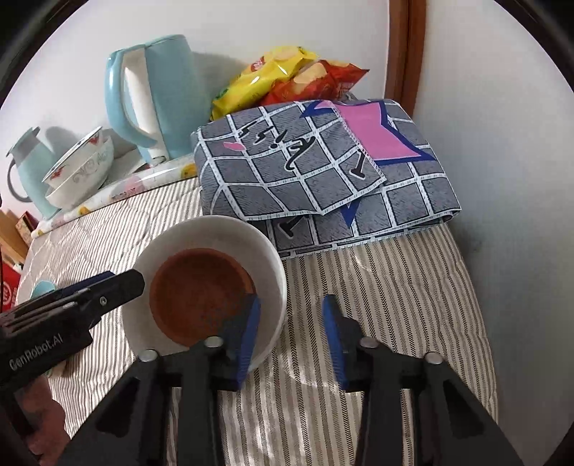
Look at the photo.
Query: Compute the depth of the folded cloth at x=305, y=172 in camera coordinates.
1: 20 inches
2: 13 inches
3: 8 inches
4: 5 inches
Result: 3
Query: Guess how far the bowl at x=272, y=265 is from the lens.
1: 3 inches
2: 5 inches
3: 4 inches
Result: 2
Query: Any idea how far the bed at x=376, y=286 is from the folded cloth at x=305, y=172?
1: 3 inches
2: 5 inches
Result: 2
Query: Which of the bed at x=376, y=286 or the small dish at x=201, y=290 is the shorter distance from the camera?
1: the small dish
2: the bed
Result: 1
